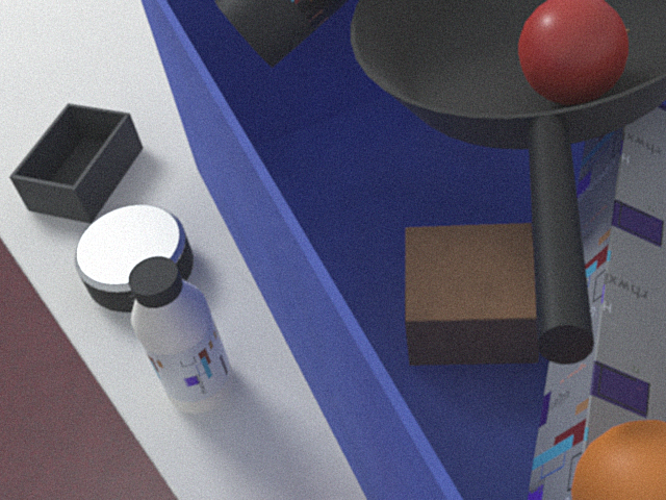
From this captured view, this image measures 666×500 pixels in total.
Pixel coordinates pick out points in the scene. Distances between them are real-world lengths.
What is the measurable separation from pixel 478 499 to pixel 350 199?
0.271m

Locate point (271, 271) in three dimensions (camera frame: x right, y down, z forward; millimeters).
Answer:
(-38, 13, 539)

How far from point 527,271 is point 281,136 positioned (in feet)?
0.925

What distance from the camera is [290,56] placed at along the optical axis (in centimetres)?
71.3

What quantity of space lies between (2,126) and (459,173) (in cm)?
43.2

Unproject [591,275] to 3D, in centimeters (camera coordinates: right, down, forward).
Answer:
(13.9, 1.4, 47.0)

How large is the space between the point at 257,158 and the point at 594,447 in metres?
0.205

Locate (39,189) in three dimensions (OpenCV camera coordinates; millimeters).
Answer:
(-239, -49, 717)

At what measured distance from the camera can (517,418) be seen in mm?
564

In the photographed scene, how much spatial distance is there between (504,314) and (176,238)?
0.254 metres

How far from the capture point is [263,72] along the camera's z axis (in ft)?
2.336

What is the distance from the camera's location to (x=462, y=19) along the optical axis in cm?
62.1

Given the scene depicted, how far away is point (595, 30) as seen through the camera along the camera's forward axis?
48.3 cm

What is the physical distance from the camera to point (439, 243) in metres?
0.598

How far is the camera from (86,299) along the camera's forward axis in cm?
67.8

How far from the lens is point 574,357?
350 millimetres

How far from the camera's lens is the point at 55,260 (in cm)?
70.8
